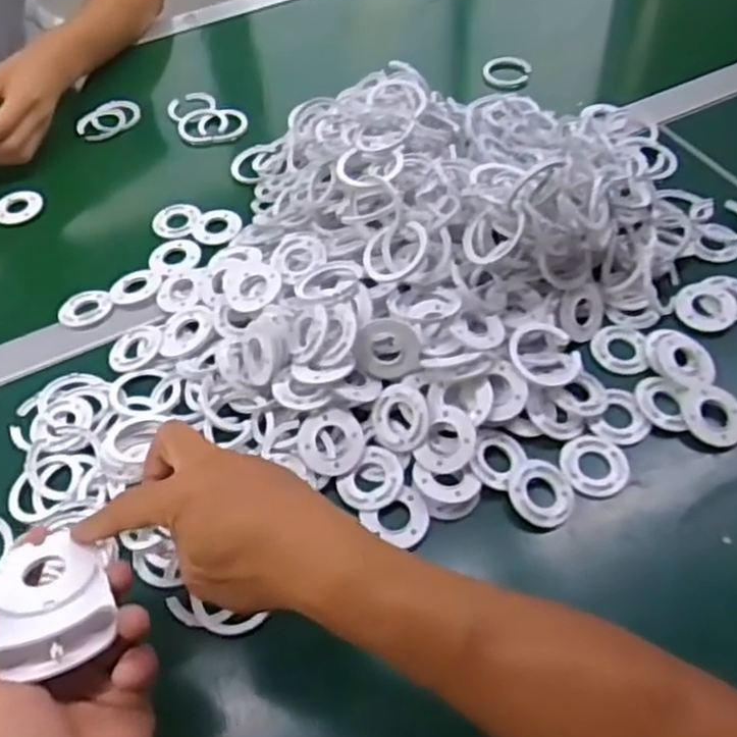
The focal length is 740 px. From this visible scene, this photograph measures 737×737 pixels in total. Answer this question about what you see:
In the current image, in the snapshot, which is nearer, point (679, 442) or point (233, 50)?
point (679, 442)

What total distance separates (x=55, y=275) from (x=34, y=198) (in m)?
0.48

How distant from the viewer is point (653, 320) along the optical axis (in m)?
0.57

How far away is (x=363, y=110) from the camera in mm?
576

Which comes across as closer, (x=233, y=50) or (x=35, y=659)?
(x=35, y=659)

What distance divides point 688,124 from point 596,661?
0.80 meters

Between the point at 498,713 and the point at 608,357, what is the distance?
0.30 metres

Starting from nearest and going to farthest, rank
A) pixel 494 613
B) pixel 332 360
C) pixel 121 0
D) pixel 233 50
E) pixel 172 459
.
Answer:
1. pixel 494 613
2. pixel 172 459
3. pixel 332 360
4. pixel 121 0
5. pixel 233 50

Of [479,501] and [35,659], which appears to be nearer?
[35,659]

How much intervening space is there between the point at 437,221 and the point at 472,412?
137mm

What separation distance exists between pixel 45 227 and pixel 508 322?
836mm

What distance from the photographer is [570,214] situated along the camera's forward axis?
1.646ft

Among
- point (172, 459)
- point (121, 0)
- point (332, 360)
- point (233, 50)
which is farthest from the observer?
point (233, 50)

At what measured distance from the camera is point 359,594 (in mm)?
333

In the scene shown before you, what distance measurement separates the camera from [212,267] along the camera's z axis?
0.60 meters

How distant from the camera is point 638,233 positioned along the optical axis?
596 millimetres

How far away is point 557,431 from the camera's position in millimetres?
517

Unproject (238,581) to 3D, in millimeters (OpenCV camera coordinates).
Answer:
(-60, 97, 352)

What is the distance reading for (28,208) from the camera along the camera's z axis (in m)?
0.69

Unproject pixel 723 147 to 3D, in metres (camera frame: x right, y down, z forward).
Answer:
(0.436, -0.273, 0.899)

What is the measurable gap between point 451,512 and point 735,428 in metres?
0.21

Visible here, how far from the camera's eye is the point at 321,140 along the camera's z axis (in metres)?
0.57

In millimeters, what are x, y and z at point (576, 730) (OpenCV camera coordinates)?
(88, 153, 333)
